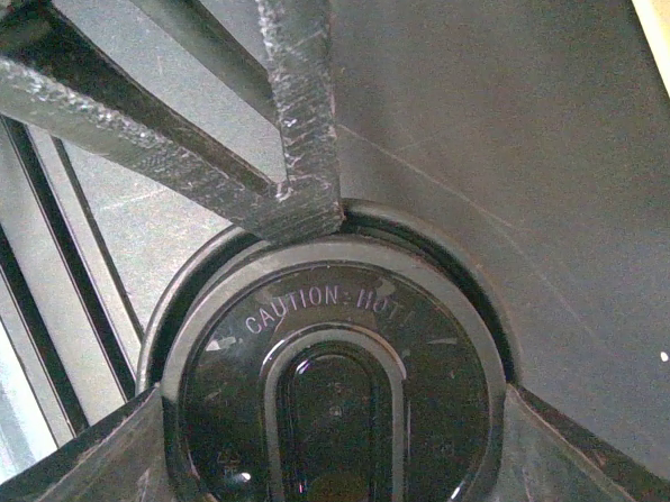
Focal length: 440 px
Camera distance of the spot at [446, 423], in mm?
About 90 millimeters
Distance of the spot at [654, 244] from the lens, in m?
About 0.212 meters
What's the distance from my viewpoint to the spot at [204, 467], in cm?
About 8.9 centimeters
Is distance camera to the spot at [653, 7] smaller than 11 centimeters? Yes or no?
No
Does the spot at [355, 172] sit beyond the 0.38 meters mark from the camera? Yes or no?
No
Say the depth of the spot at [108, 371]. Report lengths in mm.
About 204 millimeters
